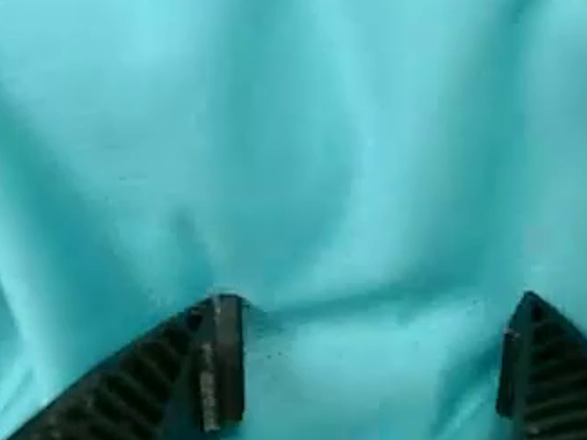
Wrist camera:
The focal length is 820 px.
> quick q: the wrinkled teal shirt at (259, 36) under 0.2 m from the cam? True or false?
true
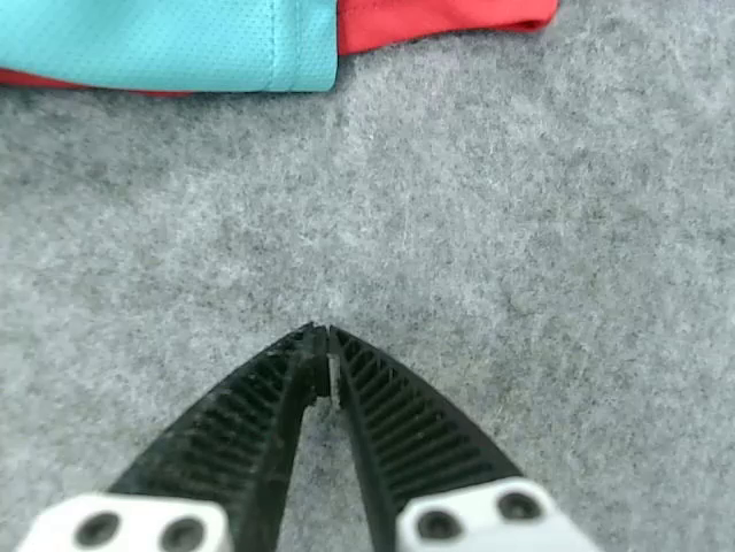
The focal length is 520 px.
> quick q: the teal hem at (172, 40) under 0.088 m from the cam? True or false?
false
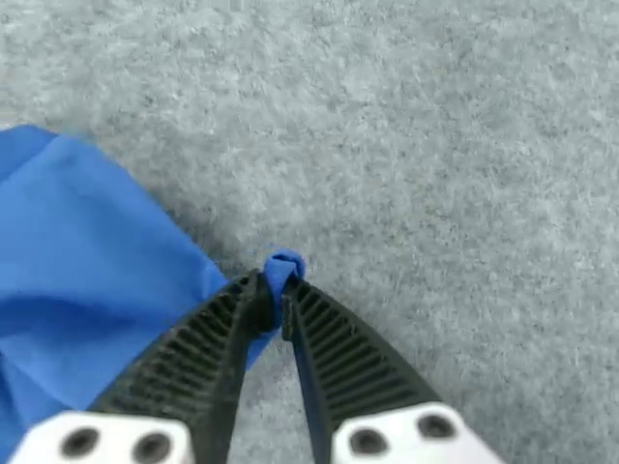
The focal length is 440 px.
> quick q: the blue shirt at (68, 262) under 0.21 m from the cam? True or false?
true
